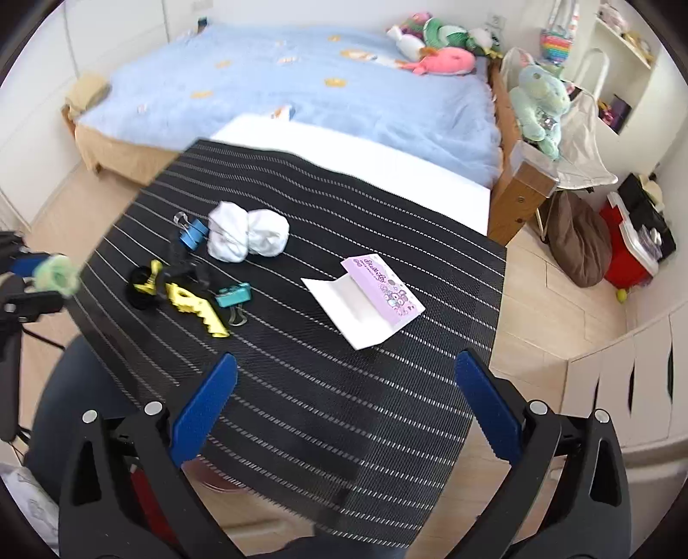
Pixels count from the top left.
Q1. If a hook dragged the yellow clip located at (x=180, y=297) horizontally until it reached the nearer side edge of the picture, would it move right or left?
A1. left

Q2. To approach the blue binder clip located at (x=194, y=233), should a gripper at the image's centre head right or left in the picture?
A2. left

